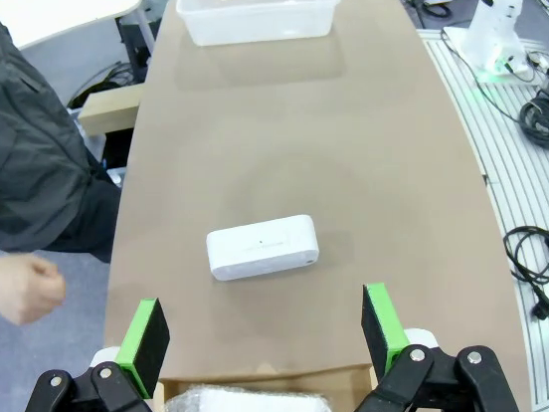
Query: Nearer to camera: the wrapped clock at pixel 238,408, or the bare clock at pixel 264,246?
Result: The wrapped clock.
